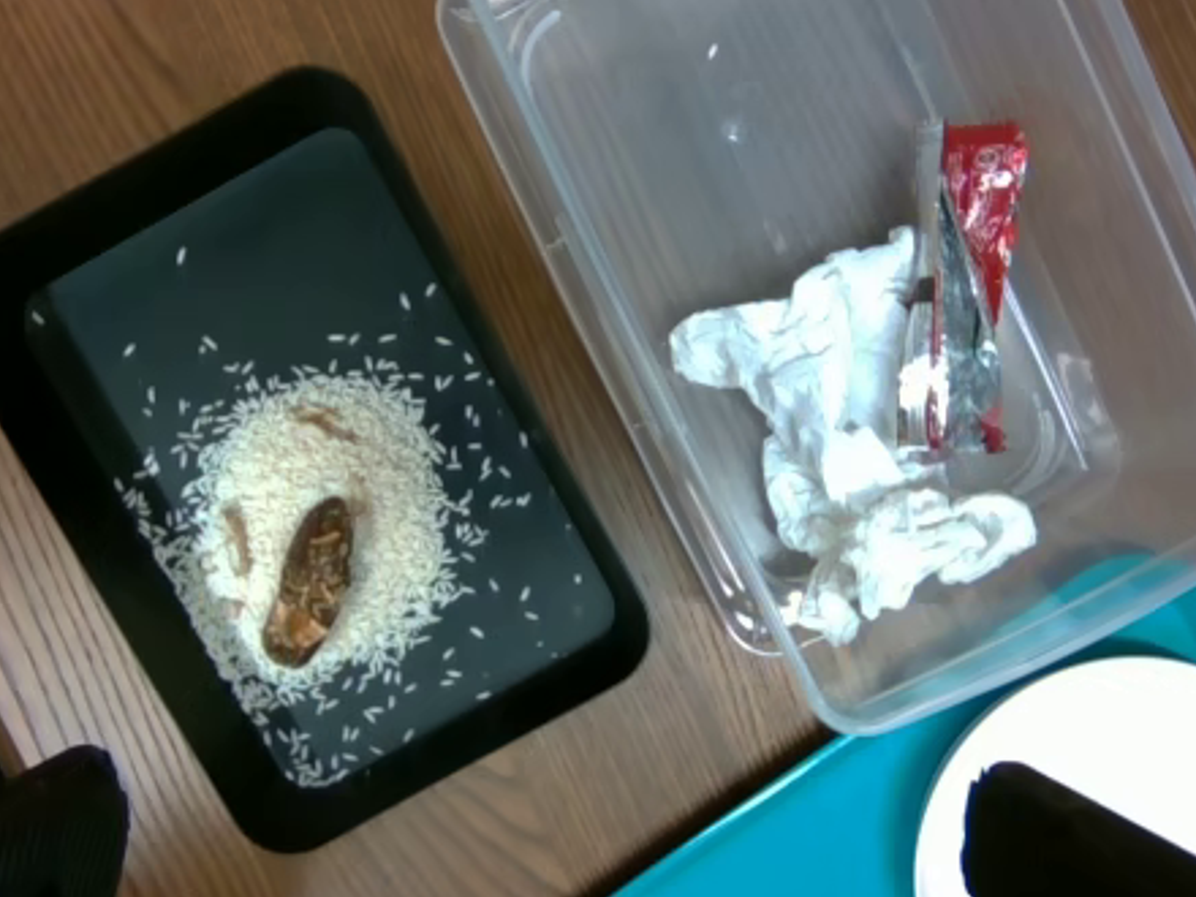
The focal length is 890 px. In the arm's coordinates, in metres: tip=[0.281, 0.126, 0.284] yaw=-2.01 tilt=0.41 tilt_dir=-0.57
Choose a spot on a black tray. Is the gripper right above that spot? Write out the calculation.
Black tray: at (180, 281)
Spot straight below the gripper: (508, 531)
Gap right in the picture ≈ -0.138 m
Gap up in the picture ≈ 0.105 m
Picture right, in the arm's axes = (cos(yaw), sin(yaw)) = (cos(-2.01), sin(-2.01)) = (-0.425, -0.905)
Picture up, in the arm's axes = (-sin(yaw), cos(yaw)) = (0.905, -0.425)
Move = gap right · picture right + gap up · picture up = -0.138 · (-0.425, -0.905) + 0.105 · (0.905, -0.425) = (0.154, 0.080) m
Target = tip + move = (0.281, 0.126) + (0.154, 0.080) = (0.435, 0.206) m
Distance to move = √(0.154² + 0.080²) = 0.174 m
Lined up (within 0.02 m)? 0.174 ≥ 0.02, so no
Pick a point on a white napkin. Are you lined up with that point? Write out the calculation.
White napkin: at (833, 430)
Spot straight below the gripper: (508, 531)
Gap right in the picture ≈ 0.123 m
Gap up in the picture ≈ 0.044 m
Picture right, in the arm's axes = (cos(yaw), sin(yaw)) = (cos(-2.01), sin(-2.01)) = (-0.425, -0.905)
Picture up, in the arm's axes = (-sin(yaw), cos(yaw)) = (0.905, -0.425)
Move = gap right · picture right + gap up · picture up = 0.123 · (-0.425, -0.905) + 0.044 · (0.905, -0.425) = (-0.012, -0.130) m
Target = tip + move = (0.281, 0.126) + (-0.012, -0.130) = (0.269, -0.004) m
Distance to move = √((-0.012)² + (-0.130)²) = 0.131 m
Lined up (within 0.02 m)? 0.131 ≥ 0.02, so no
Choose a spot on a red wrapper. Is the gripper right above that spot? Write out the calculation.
Red wrapper: at (977, 199)
Spot straight below the gripper: (508, 531)
Gap right in the picture ≈ 0.178 m
Gap up in the picture ≈ 0.132 m
Picture right, in the arm's axes = (cos(yaw), sin(yaw)) = (cos(-2.01), sin(-2.01)) = (-0.425, -0.905)
Picture up, in the arm's axes = (-sin(yaw), cos(yaw)) = (0.905, -0.425)
Move = gap right · picture right + gap up · picture up = 0.178 · (-0.425, -0.905) + 0.132 · (0.905, -0.425) = (0.044, -0.217) m
Target = tip + move = (0.281, 0.126) + (0.044, -0.217) = (0.325, -0.091) m
Distance to move = √(0.044² + (-0.217)²) = 0.221 m
Lined up (within 0.02 m)? 0.221 ≥ 0.02, so no
